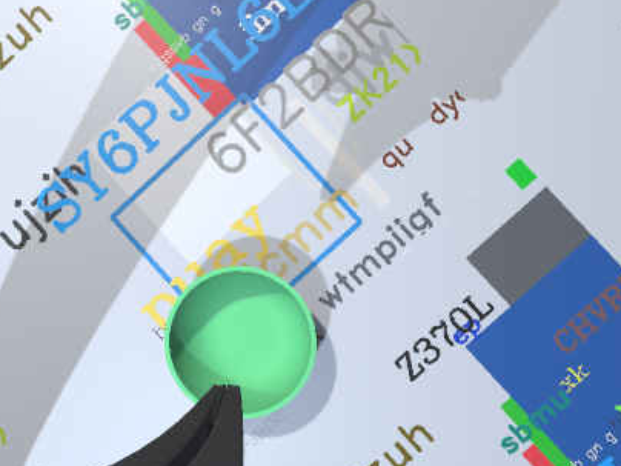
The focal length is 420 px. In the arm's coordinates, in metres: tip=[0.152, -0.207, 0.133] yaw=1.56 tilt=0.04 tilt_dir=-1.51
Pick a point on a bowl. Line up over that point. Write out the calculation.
Bowl: pixel (242, 339)
Where the gripper would land: (259, 319)
Gap right in the picture ≈ -0.011 m
Gap up in the picture ≈ -0.013 m
Picture right, in the arm's axes = (cos(yaw), sin(yaw)) = (cos(1.56), sin(1.56)) = (0.011, 1.000)
Picture up, in the arm's axes = (-sin(yaw), cos(yaw)) = (-1.000, 0.011)
Move = gap right · picture right + gap up · picture up = -0.011 · (0.011, 1.000) + (-0.013) · (-1.000, 0.011) = (0.013, -0.011) m
Goal = tip + move = (0.152, -0.207) + (0.013, -0.011) = (0.165, -0.218) m
Length of the move = √(0.013² + (-0.011)²) = 0.017 m
Lined up already (within 0.02 m)? 0.017 < 0.02, so yes
